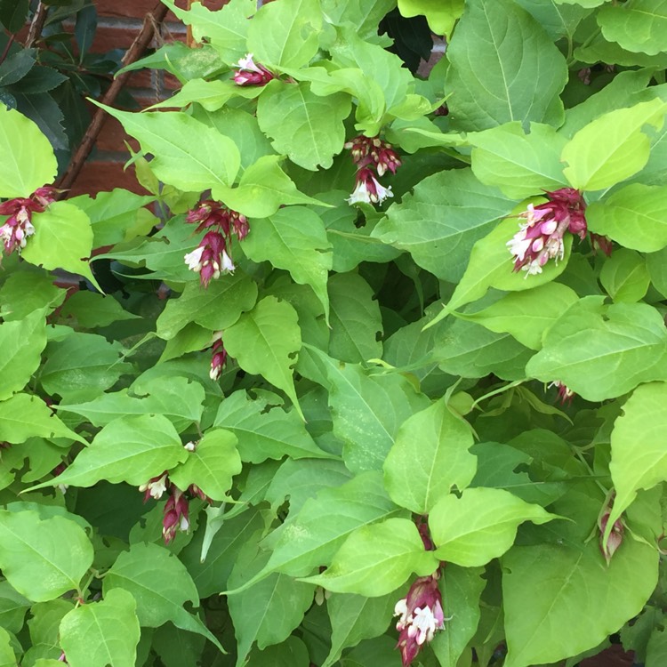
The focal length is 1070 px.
The z-distance from the camera to the drooping flower cluster at (173, 501) is 63.9 centimeters.
Measured along its longest side, the larger of the green leaf at (125, 454) and the drooping flower cluster at (173, 501) is the green leaf.
The green leaf at (125, 454) has a depth from the camera of 61.6 centimeters.
Width-wise, the green leaf at (125, 454) comes in at 4.0 centimeters.
From one end to the other, the purple-red flower spike at (214, 239) is roughly 5.0 centimeters.
